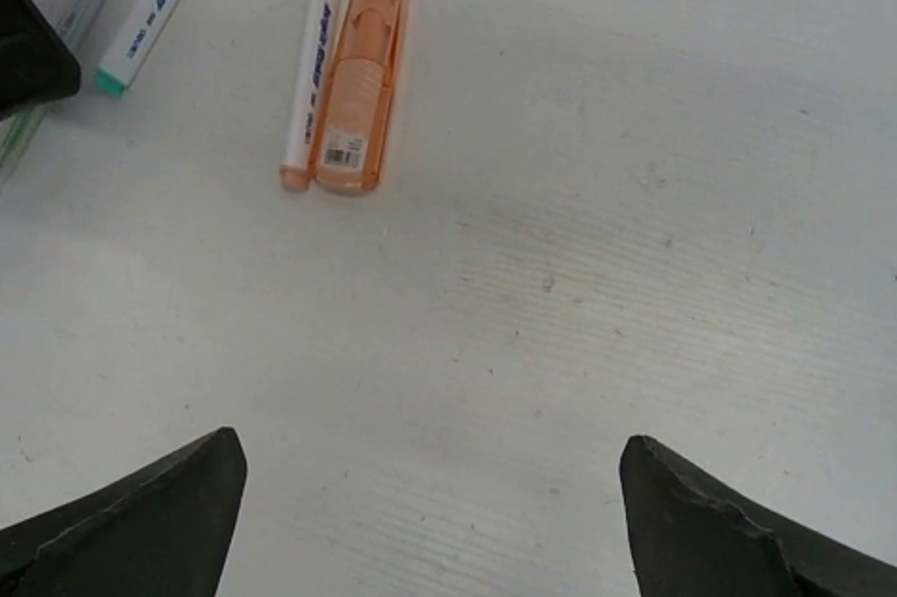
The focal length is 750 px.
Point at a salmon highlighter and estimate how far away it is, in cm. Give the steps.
Location: (349, 150)
Edge pixels: (328, 77), (394, 88)
Span in pixels = √((394 - 328)² + (88 - 77)²) = 67 px
Actual span ≈ 2.6 cm
Depth = focal length × actual span / span in pixels = 750 × 2.6 / 67 = 29.1 cm
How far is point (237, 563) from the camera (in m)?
0.295
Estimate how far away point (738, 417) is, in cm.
27.3
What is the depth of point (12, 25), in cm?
24.2
